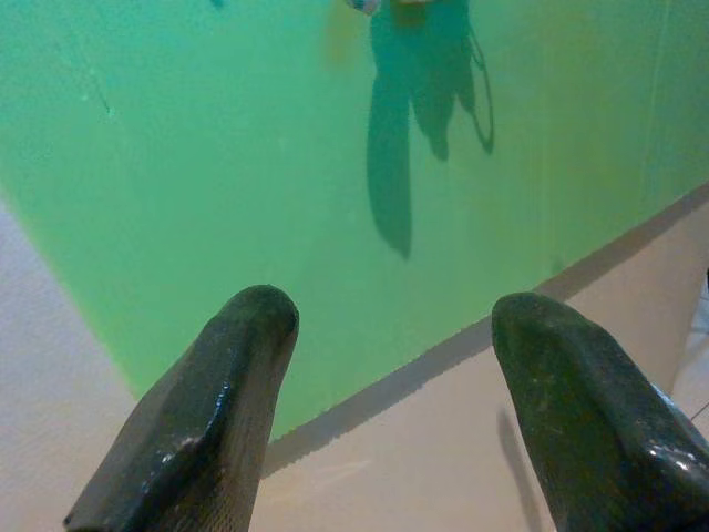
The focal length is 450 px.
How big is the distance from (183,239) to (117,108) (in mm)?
61

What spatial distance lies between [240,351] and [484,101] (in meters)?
0.240

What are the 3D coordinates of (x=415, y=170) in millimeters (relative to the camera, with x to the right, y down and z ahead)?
(33, -54, 258)

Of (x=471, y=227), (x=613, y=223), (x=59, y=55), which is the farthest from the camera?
(x=613, y=223)

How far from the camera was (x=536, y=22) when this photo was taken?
10.25 inches

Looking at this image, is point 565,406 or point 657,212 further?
point 657,212

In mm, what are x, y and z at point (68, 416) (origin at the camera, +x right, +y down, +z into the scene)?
(-145, 76, 224)

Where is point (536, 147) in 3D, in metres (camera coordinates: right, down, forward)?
(0.119, -0.078, 0.300)

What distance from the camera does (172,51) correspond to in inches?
6.98

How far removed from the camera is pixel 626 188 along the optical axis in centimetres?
38.1

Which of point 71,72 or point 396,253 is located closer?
point 71,72

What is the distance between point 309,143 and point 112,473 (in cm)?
18.5

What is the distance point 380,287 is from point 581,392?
0.213 m

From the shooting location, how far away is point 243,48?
0.190m

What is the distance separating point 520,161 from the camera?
29.7 centimetres

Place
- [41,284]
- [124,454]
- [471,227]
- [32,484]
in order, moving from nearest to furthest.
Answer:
[124,454] < [41,284] < [32,484] < [471,227]

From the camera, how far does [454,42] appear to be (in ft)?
0.780

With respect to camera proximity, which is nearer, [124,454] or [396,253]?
[124,454]

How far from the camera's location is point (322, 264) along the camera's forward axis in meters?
0.251

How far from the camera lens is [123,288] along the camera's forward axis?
206 mm

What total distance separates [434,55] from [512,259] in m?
0.163

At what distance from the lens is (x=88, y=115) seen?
0.173m

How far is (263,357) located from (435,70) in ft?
0.684
